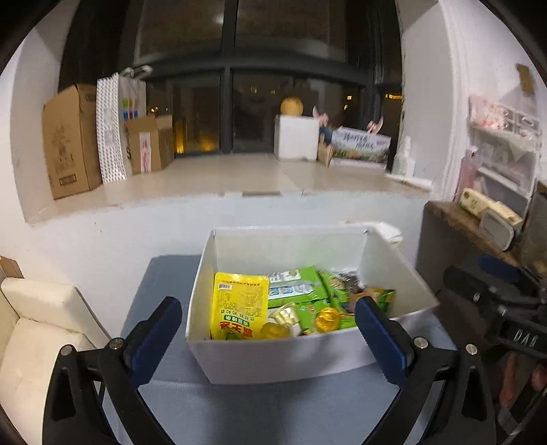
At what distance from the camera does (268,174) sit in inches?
23.33

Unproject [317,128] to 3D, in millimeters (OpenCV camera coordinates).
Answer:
(190, -430, 738)

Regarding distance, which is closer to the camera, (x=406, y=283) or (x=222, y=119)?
(x=406, y=283)

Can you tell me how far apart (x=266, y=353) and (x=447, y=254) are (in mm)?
1047

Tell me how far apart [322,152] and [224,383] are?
0.79 meters

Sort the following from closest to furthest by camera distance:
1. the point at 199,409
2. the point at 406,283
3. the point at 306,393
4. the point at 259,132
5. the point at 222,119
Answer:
1. the point at 199,409
2. the point at 306,393
3. the point at 406,283
4. the point at 222,119
5. the point at 259,132

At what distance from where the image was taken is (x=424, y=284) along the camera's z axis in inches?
8.52

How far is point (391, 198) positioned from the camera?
0.53 metres

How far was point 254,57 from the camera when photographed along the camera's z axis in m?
0.67

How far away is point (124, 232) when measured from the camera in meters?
0.43

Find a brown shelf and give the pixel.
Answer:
(462,223)

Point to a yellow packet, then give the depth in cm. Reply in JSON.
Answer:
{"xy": [239, 305], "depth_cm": 29.1}

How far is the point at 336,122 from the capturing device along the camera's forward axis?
91.5cm

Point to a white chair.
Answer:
(38, 325)

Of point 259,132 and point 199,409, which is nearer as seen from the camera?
point 199,409

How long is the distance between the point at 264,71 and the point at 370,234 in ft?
2.82

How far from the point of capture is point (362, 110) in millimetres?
871

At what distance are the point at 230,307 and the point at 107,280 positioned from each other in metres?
0.48

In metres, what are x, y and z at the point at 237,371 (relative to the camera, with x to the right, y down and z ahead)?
(-0.036, 0.147, 0.195)

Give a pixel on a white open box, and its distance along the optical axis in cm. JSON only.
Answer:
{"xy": [274, 356], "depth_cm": 17.8}

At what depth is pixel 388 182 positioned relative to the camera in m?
0.63

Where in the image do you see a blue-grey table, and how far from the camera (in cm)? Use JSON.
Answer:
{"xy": [274, 411], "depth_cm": 19.1}
